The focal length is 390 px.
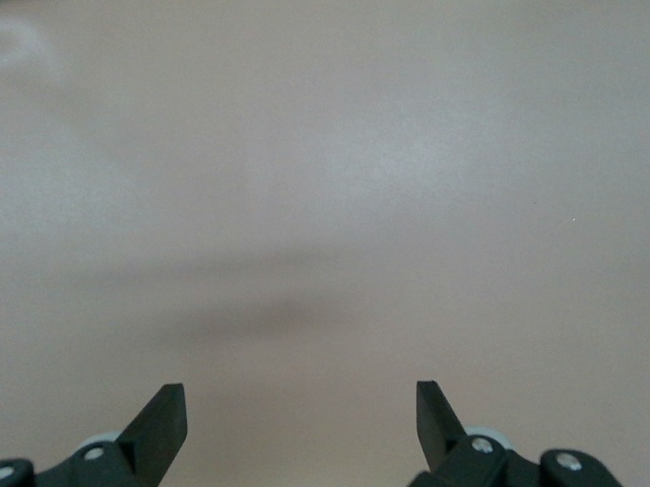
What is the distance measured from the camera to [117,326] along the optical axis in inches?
25.60

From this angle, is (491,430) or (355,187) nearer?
(355,187)

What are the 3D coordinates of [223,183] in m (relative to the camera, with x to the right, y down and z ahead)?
(-0.162, -0.097, 0.615)

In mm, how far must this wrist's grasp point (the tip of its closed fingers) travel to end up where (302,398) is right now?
530

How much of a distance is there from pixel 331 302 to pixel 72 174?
0.46m

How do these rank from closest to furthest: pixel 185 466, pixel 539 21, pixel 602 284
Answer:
pixel 539 21 → pixel 602 284 → pixel 185 466

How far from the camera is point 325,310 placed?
2.084 feet

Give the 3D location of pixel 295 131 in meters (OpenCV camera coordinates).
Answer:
(-0.050, -0.174, 0.602)

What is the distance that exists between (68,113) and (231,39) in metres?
0.28

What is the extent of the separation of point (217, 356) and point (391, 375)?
28.9 cm

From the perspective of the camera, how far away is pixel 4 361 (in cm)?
66.3

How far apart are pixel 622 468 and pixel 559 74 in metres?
0.65

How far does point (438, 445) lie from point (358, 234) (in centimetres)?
50.3

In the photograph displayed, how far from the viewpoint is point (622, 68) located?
57.5cm

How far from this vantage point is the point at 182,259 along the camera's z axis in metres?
0.63

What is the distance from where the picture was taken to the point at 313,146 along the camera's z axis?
60.4cm

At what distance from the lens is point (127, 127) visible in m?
0.61

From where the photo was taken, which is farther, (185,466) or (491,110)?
(185,466)

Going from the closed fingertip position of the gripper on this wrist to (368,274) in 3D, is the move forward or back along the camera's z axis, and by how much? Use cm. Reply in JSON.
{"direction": "forward", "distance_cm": 46.2}

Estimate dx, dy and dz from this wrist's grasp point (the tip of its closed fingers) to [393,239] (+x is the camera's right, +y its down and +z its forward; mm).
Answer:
(114, -68, 454)

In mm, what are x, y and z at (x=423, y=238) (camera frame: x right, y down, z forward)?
(149, -10, 616)

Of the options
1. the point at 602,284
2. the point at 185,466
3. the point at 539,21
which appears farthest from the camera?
the point at 185,466

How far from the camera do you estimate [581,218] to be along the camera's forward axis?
1.980 feet

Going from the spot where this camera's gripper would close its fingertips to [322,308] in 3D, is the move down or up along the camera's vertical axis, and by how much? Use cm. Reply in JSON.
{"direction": "down", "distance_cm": 4.3}

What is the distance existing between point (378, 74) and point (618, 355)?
23.13 inches

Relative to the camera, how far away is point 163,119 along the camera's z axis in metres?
0.61

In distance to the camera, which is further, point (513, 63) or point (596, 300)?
point (596, 300)
